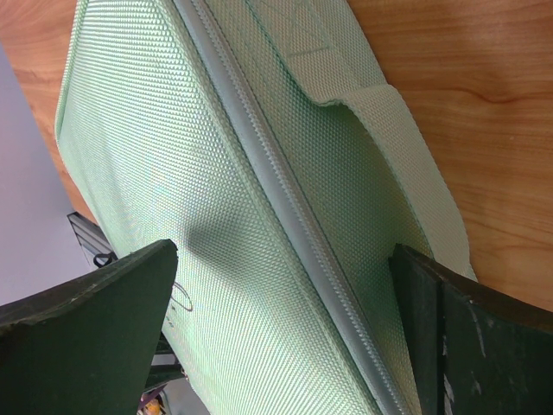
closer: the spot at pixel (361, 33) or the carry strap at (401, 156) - the carry strap at (401, 156)
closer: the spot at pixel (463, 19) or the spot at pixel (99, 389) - the spot at pixel (99, 389)
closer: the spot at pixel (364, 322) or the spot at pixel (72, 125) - the spot at pixel (364, 322)
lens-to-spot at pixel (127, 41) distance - 13.9 centimeters
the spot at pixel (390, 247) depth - 13.4 centimeters
